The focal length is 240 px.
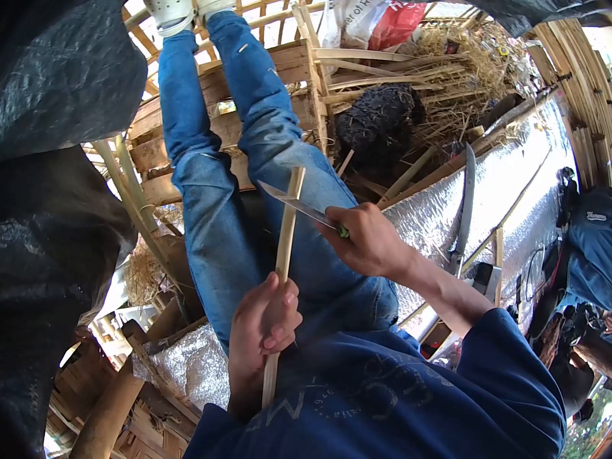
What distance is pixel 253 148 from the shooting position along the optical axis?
0.372m

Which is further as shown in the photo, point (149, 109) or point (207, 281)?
point (149, 109)

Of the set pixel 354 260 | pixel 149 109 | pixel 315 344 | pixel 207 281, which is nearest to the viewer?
pixel 354 260

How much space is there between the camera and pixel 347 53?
713mm

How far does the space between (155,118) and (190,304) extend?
1.818ft

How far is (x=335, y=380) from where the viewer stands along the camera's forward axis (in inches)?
9.77

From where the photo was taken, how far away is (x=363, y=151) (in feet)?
2.304

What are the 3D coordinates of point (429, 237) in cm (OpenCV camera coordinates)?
(27.5, 1.9, 47.5)

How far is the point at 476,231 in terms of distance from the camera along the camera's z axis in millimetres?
482

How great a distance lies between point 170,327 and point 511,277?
1.210m

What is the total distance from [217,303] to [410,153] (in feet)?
2.837

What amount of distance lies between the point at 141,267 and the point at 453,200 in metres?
1.060

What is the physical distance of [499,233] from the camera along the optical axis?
477 mm

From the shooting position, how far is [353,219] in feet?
0.814

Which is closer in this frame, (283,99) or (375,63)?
(283,99)

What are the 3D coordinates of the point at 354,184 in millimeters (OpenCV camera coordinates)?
(187, -174, 885)

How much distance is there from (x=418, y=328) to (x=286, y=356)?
14.47 inches

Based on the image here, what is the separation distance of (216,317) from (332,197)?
10.62 inches

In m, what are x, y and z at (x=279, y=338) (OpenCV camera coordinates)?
(-0.028, 0.111, 0.221)

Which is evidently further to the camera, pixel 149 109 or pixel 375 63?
pixel 375 63

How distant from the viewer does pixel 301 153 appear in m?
0.373

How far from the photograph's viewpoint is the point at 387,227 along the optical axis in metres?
0.260

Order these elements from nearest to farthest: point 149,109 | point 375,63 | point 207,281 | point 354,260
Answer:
1. point 354,260
2. point 207,281
3. point 149,109
4. point 375,63
